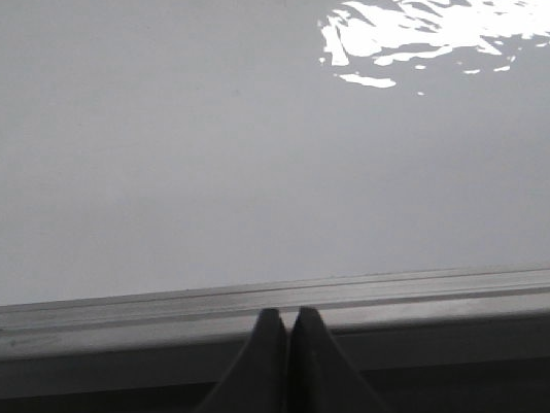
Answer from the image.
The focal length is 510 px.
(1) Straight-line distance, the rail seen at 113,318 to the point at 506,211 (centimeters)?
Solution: around 15.3 cm
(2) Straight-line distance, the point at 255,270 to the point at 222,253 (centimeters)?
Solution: around 1.5 cm
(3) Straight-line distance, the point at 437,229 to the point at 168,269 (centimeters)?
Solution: around 10.6 cm
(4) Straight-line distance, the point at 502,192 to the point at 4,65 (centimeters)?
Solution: around 21.2 cm
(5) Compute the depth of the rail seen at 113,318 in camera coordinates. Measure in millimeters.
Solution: around 185 mm
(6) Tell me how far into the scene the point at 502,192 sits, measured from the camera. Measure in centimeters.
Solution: around 19.8 cm
